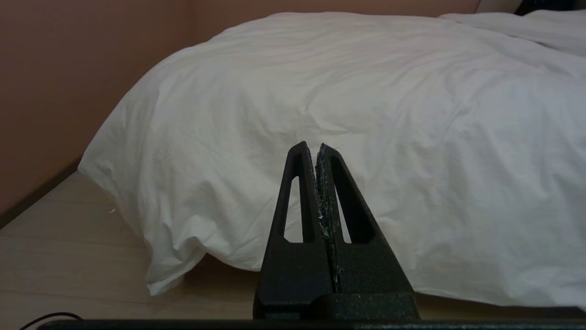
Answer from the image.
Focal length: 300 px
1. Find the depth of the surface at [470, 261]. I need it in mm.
579 mm.
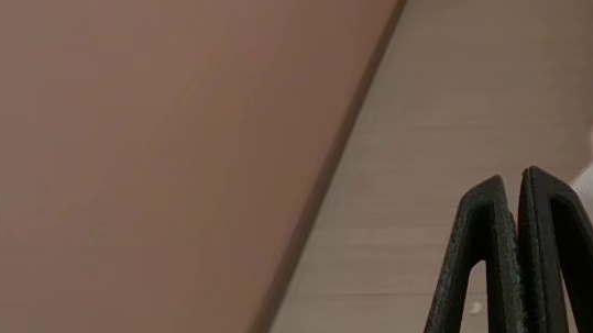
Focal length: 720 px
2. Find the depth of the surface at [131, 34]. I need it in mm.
871 mm.
